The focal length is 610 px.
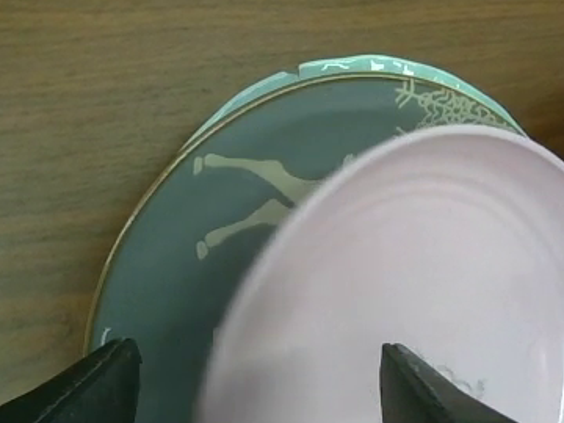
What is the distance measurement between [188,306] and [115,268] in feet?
0.093

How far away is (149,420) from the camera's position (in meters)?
0.196

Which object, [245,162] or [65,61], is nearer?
[245,162]

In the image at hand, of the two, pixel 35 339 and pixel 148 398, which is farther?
pixel 35 339

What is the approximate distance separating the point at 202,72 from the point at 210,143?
92mm

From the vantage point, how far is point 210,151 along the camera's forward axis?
20.5cm

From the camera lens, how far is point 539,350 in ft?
0.806

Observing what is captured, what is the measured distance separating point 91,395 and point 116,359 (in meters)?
0.017

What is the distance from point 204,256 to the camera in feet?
0.678

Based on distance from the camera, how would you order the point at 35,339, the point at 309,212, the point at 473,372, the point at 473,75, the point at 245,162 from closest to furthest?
the point at 309,212
the point at 245,162
the point at 473,372
the point at 35,339
the point at 473,75

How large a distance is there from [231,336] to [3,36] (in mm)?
170

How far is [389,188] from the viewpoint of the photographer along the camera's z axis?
0.687 feet

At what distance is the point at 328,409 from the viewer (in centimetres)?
20.8

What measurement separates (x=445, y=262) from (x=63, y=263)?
0.160 metres

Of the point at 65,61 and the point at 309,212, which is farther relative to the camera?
the point at 65,61

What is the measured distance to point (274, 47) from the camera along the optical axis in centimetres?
29.8

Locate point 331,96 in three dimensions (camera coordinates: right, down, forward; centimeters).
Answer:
(1.8, -4.1, 22.1)

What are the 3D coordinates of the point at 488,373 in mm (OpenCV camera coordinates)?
(82, 65, 238)

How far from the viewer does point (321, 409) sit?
0.207m

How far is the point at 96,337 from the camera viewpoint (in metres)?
0.190

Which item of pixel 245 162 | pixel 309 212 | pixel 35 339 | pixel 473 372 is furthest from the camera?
pixel 35 339

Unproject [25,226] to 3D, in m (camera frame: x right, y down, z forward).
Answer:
(-0.109, 0.007, 0.261)

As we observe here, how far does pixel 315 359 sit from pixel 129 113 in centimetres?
14.2
